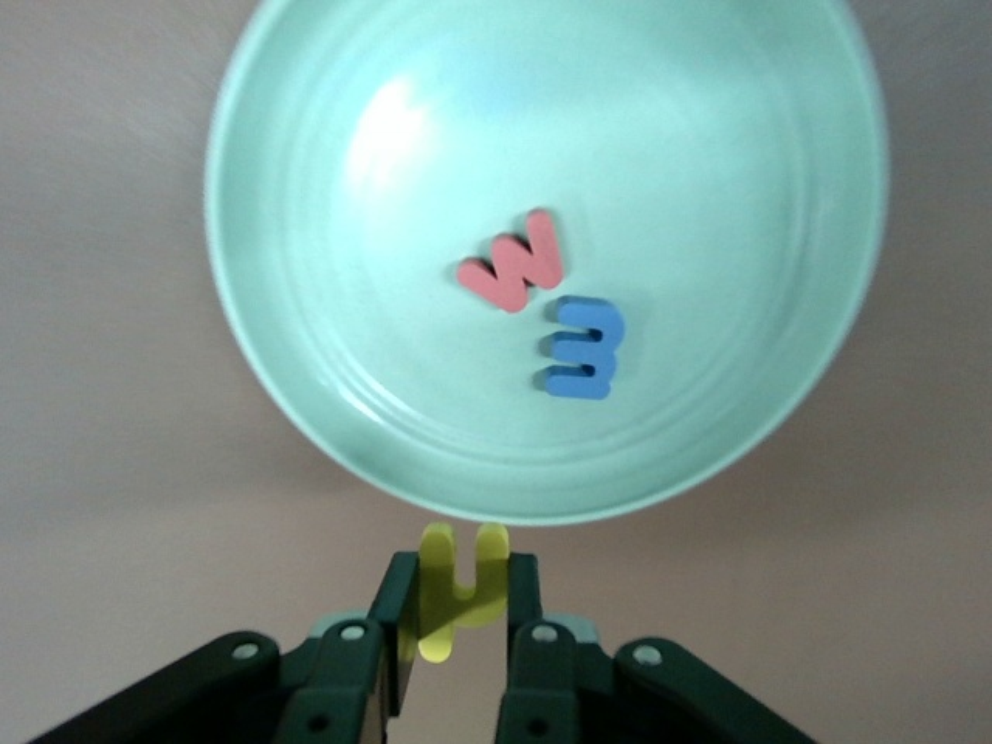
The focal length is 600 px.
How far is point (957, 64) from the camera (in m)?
0.184
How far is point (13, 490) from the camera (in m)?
0.249
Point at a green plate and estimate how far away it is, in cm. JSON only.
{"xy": [698, 140], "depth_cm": 18.6}
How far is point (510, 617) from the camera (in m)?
0.127
